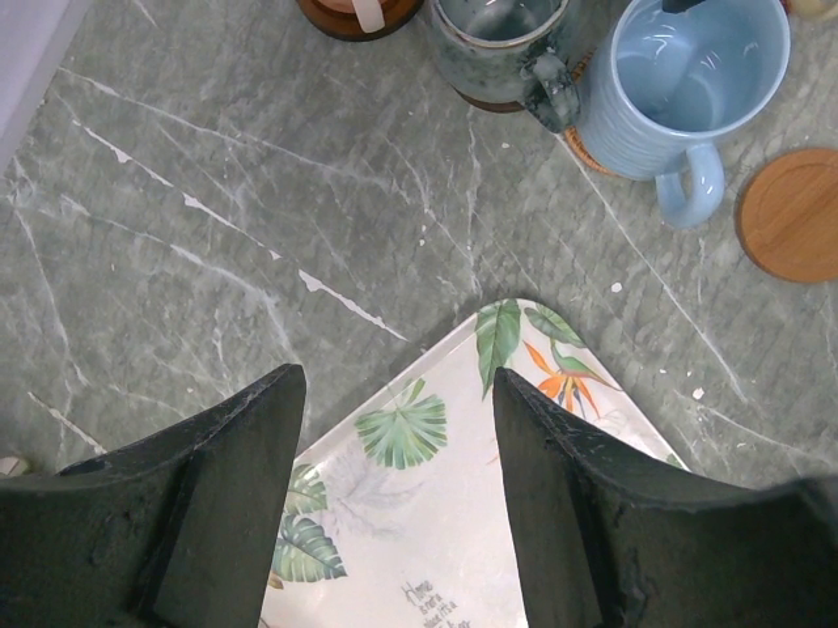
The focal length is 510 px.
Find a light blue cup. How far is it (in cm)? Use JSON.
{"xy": [673, 84], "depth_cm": 33.1}
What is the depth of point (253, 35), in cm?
40.0
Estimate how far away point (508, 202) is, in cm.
37.7
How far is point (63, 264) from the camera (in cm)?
43.2
